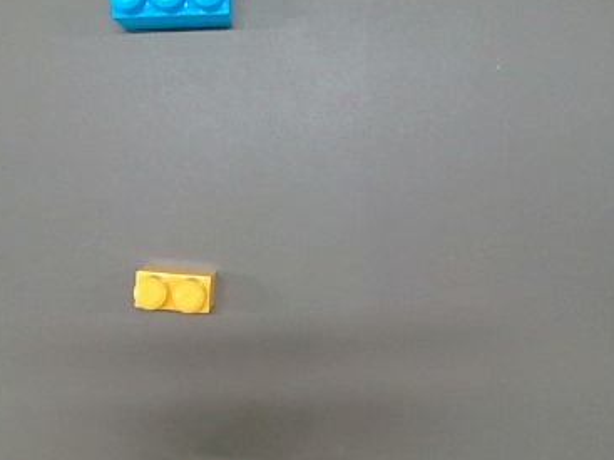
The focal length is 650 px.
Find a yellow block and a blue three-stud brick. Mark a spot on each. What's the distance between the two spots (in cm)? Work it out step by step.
Yellow block: at (161, 288), depth ≈ 52.7 cm
Blue three-stud brick: at (161, 2), depth ≈ 51.0 cm
Gap in the image plane ≈ 22.6 cm
Depth gap = 52.7 − 51.0 = 1.7 cm
Total distance = √(gap in the image plane² + depth gap²) = √(22.6² + 1.7²) = 22.7 cm
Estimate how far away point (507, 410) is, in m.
0.575
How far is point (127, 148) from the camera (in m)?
0.563
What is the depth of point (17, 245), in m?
0.575
